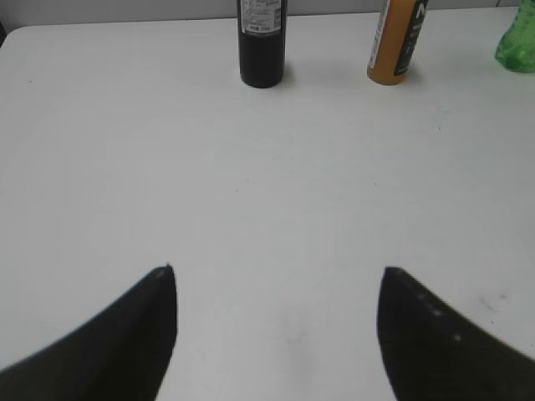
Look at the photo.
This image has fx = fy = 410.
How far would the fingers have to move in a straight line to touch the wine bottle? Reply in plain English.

0.449 metres in a straight line.

